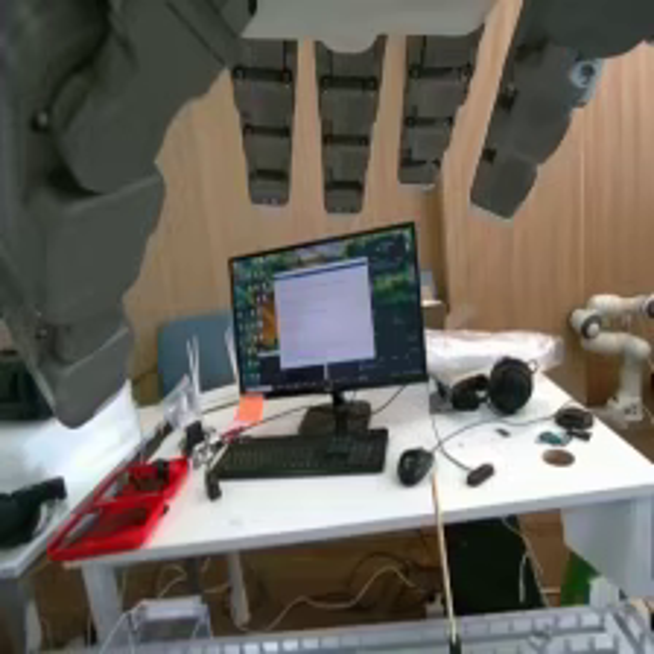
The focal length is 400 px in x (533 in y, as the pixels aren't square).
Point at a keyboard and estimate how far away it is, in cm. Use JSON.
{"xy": [305, 454], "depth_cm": 100.4}
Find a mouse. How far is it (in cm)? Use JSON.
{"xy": [416, 465], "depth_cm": 85.1}
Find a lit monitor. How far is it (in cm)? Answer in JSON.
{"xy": [328, 319], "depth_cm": 112.8}
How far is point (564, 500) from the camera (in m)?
0.735
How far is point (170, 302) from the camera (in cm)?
287.1
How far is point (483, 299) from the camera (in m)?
2.570
